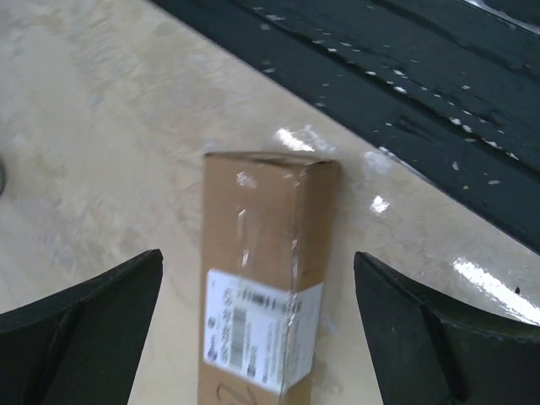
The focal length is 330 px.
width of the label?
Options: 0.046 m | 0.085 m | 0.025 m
0.085 m
